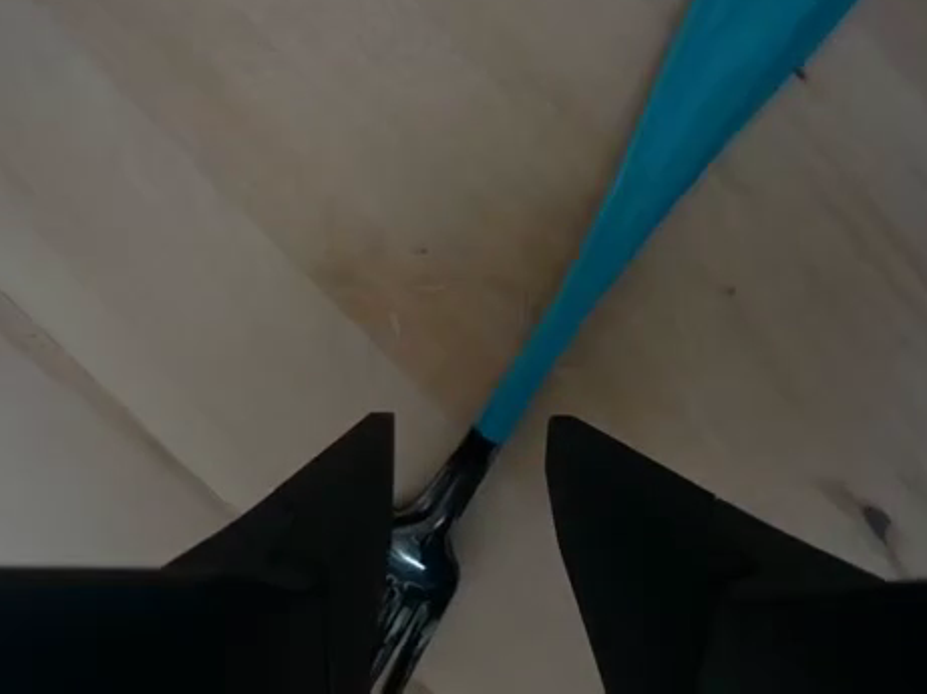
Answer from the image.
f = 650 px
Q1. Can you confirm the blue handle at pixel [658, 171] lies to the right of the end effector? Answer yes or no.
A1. yes

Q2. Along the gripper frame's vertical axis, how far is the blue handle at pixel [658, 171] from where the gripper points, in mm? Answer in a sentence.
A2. The gripper's vertical error to the blue handle at pixel [658, 171], expressed in its own frame, is 44 millimeters up.

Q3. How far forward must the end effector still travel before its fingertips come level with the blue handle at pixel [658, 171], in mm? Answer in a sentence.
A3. The axial distance from the jaws to the blue handle at pixel [658, 171] is 20 millimeters.

